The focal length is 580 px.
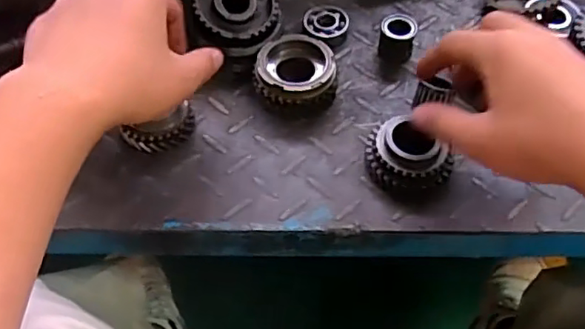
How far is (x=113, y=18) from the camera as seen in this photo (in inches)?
13.22

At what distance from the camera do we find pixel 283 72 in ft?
1.516

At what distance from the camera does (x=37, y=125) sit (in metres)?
0.284

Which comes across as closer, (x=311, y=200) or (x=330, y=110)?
(x=311, y=200)

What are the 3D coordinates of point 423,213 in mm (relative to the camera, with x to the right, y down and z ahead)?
(93, 34, 411)

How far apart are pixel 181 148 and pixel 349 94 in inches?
5.64

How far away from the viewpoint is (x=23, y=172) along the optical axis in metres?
0.277

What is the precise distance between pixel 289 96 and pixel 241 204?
0.093 m

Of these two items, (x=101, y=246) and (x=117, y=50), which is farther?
(x=101, y=246)

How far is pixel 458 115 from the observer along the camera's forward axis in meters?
0.347

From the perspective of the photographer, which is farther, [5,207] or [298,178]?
[298,178]

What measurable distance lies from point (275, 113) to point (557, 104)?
224mm

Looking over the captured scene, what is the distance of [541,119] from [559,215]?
5.61 inches

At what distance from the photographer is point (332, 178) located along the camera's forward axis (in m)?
0.427

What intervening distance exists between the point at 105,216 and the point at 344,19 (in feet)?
0.860

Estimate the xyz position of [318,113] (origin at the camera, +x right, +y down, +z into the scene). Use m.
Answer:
(0.021, -0.040, 0.465)

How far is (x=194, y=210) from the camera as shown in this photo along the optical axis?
41.6 cm

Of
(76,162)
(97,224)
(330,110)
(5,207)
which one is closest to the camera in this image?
(5,207)

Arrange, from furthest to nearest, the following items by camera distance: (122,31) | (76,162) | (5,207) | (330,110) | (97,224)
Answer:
(330,110)
(97,224)
(122,31)
(76,162)
(5,207)

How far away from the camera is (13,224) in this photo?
0.274m

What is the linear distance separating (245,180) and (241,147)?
3.0cm

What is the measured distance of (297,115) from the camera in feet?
1.518

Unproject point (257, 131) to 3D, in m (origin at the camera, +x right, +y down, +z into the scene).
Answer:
(-0.027, -0.025, 0.451)
